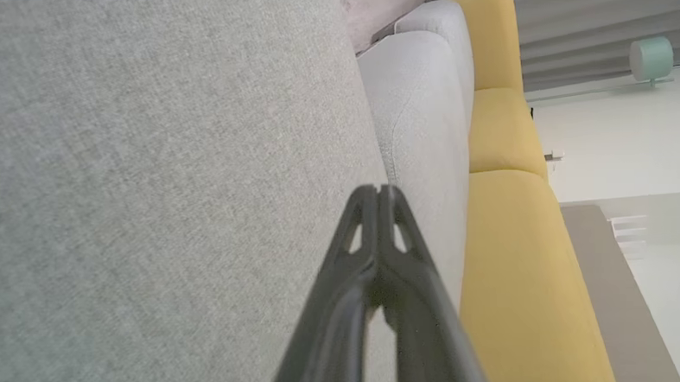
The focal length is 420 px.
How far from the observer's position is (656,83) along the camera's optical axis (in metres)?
2.873

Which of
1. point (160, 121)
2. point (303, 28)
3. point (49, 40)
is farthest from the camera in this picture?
point (303, 28)

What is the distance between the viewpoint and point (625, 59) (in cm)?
310.5

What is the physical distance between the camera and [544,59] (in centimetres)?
328.0

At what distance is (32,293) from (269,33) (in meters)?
0.171

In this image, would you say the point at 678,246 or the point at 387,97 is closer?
the point at 387,97

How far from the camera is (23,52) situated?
0.392 ft

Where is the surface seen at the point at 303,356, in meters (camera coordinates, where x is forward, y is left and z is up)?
(0.064, 0.005, -0.024)

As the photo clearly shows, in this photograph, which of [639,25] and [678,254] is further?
[639,25]

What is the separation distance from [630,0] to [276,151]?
3765mm

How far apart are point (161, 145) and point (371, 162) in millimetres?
249

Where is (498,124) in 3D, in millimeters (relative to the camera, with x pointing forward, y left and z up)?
(2065, -801, 340)

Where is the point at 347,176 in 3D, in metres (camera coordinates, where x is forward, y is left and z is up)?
(0.321, -0.006, 0.011)

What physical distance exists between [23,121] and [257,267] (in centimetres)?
11.4

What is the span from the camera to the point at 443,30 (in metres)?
1.654

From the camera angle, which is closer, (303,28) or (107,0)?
(107,0)

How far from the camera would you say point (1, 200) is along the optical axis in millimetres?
114

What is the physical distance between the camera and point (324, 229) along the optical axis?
271 millimetres

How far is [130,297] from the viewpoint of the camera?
0.146 metres

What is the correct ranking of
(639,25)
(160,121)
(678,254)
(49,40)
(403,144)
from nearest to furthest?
(49,40)
(160,121)
(403,144)
(678,254)
(639,25)

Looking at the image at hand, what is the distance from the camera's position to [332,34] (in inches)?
13.31

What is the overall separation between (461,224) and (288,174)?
0.899 m

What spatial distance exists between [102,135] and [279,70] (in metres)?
0.123
